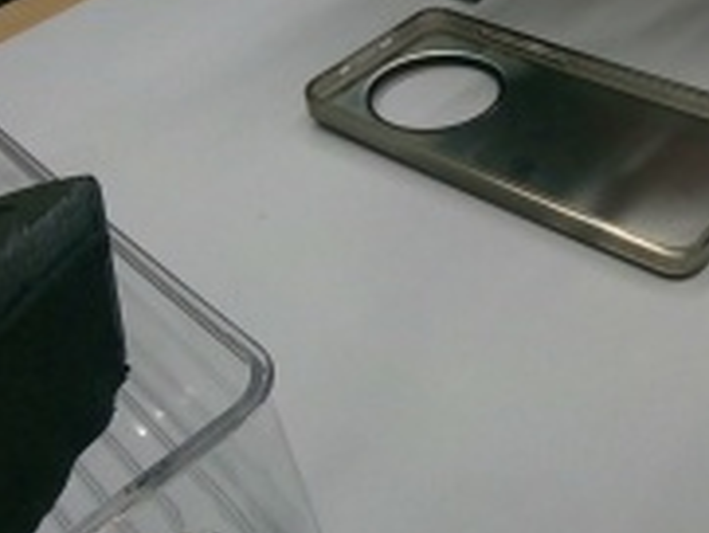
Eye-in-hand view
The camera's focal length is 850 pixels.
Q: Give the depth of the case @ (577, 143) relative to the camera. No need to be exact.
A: From the lens, the case @ (577, 143) is about 0.29 meters away.
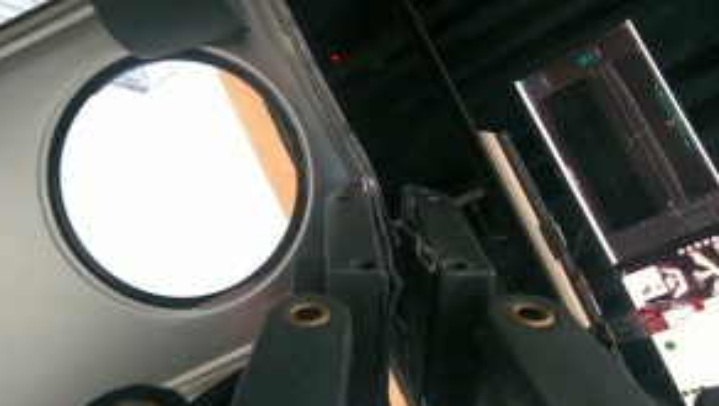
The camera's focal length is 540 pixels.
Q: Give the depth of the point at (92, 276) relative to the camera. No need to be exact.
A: From the lens, the point at (92, 276) is about 0.09 meters away.
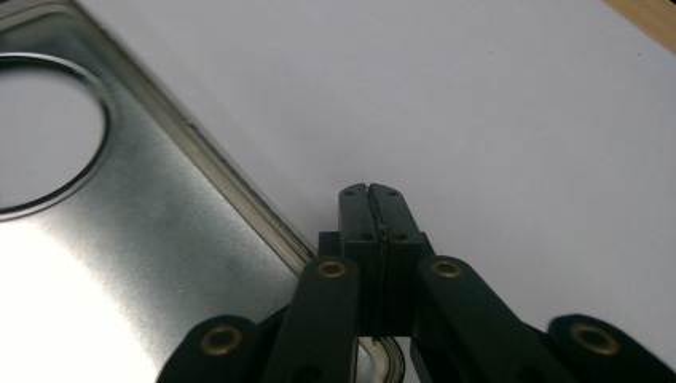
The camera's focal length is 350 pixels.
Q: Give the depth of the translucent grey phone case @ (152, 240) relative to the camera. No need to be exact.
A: From the lens, the translucent grey phone case @ (152, 240) is about 0.09 meters away.
